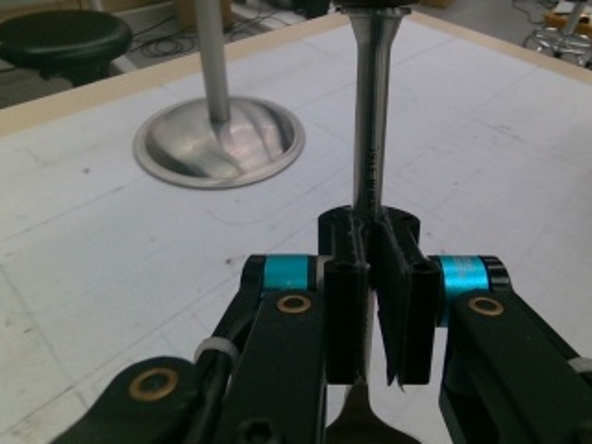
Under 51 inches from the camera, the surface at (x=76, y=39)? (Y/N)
Y
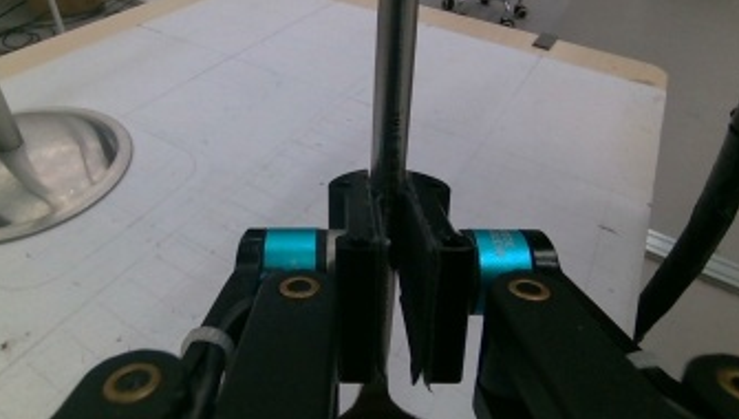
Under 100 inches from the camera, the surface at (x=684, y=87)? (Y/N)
Y
